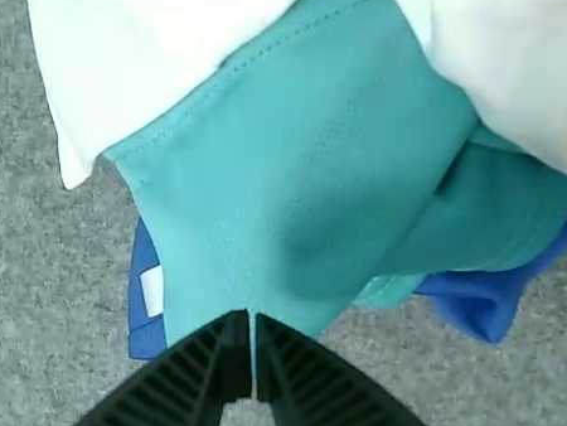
Question: Depth of the point at 476,236 from the viewer? [millimeters]
Answer: about 139 mm

Question: Depth of the point at 425,32 from the viewer? [millimeters]
Answer: about 121 mm

Question: Depth of the point at 338,287 from the viewer? [millimeters]
Answer: about 135 mm

Question: Depth of the point at 320,35 from the viewer? [millimeters]
Answer: about 125 mm

